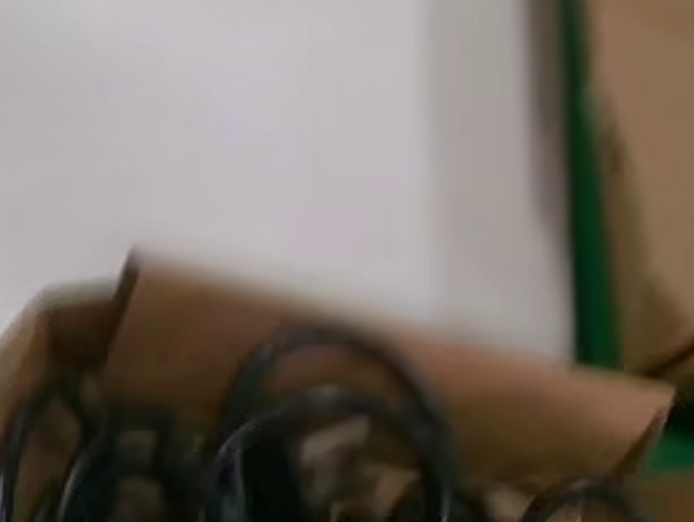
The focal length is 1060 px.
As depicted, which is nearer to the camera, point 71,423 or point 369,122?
point 71,423

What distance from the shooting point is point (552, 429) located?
33.5 cm

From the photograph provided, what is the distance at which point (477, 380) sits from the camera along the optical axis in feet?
1.037

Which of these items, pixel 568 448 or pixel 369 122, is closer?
pixel 568 448

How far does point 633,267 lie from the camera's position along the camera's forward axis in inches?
14.74

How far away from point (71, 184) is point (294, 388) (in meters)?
0.110

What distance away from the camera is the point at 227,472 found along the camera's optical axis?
0.910 ft

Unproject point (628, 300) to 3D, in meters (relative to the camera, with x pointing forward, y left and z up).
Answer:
(0.376, -0.098, -0.014)

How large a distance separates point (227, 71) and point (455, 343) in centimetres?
15.1

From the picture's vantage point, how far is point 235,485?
10.86 inches

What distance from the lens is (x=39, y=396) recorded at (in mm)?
268

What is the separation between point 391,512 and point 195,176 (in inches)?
5.36

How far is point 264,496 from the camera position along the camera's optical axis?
28.8 centimetres

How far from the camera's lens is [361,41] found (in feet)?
1.402

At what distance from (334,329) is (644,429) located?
0.114 metres

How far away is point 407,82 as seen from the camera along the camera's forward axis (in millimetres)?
426

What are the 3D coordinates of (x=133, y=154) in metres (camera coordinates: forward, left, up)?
(0.365, 0.074, 0.037)

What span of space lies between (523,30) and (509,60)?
0.020 m

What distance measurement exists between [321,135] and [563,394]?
137mm

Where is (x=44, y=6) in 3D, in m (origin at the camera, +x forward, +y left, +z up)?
(0.379, 0.110, 0.092)
